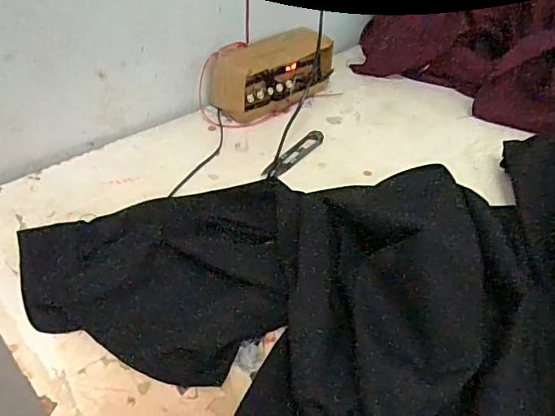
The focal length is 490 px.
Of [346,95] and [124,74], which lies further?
[346,95]

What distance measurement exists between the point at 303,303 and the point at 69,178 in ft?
1.080

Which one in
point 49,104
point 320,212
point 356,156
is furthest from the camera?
point 356,156

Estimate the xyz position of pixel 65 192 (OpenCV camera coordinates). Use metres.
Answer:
(-0.240, -0.017, 0.555)

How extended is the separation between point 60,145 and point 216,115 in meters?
0.206

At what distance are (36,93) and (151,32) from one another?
15.6cm

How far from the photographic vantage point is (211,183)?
1.923 ft

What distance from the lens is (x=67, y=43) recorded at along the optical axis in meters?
0.542

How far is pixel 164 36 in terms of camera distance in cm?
62.1

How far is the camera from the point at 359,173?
60.9 cm

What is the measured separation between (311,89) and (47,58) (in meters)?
0.371

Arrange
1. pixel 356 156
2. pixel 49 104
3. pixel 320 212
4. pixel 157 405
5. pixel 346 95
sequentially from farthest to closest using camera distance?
pixel 346 95 > pixel 356 156 > pixel 49 104 > pixel 320 212 > pixel 157 405

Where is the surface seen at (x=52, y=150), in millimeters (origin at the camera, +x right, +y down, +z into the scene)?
(-275, -70, 601)

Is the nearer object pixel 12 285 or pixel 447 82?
pixel 12 285

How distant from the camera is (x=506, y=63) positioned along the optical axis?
2.395ft

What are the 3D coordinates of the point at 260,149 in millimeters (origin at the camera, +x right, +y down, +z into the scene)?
(-22, -76, 641)

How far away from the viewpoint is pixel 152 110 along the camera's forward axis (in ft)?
2.144

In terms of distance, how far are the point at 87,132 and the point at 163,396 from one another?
0.361 meters

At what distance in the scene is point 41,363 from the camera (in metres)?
0.400

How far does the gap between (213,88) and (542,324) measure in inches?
19.47

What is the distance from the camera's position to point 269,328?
0.426 metres

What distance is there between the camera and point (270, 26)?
723 mm

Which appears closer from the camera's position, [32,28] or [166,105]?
[32,28]
